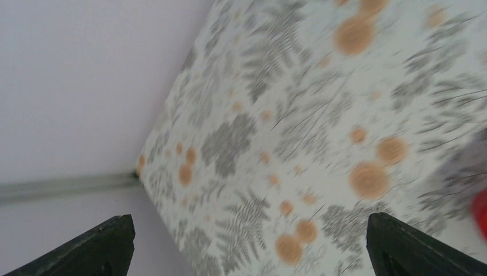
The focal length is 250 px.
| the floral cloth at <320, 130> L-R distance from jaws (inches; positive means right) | +3.7 |
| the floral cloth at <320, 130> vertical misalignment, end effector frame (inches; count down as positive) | +2.2 |
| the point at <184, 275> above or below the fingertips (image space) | below |
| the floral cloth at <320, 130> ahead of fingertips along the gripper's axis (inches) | 8.8 |
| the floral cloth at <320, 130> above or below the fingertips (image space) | above |
